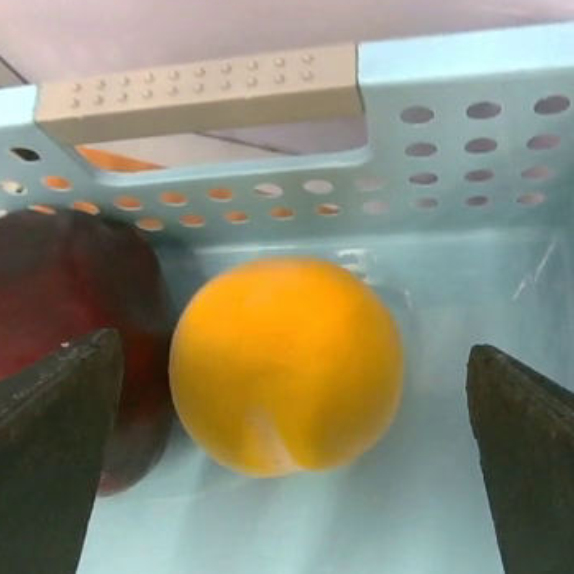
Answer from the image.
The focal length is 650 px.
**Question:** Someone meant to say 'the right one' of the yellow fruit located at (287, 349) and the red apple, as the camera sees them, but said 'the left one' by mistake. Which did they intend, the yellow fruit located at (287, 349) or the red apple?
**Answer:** the yellow fruit

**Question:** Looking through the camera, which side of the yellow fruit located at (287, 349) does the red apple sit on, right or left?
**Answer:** left

